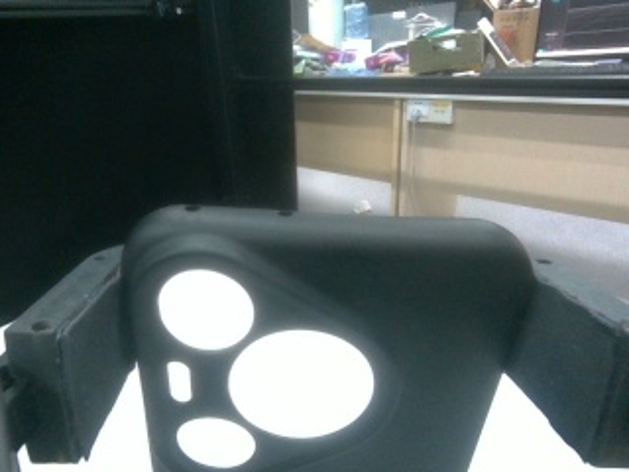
Find the depth of the point at (24, 160). [cm] Just the number.
Answer: 103.1
What is the distance between the camera and the black phone case @ (321, 333) (cm)? Just the number.
Answer: 8.2
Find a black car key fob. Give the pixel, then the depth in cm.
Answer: Can't see any black car key fob.
